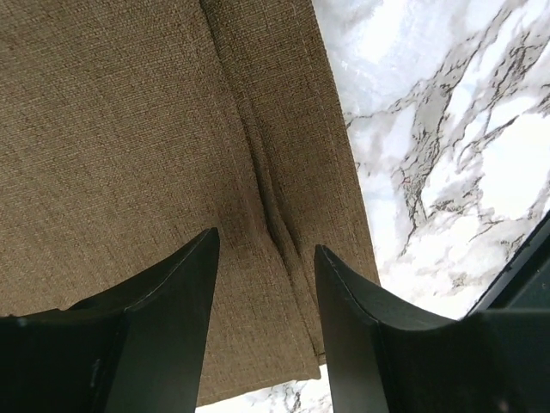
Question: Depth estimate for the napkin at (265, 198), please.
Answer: 0.160 m

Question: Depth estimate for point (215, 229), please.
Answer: 0.160 m

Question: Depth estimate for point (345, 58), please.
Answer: 0.139 m

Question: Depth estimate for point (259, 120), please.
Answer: 0.145 m

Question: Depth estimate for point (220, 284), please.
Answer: 0.181 m

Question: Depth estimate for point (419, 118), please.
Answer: 0.151 m

